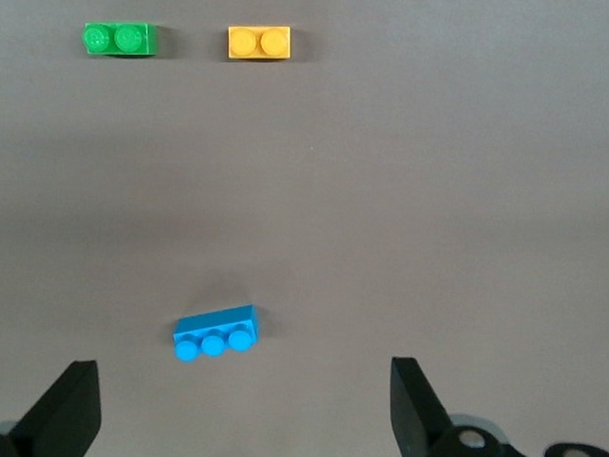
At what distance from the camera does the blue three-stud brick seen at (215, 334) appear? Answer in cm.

57 centimetres.

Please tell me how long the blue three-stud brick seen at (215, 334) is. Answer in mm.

101 millimetres.

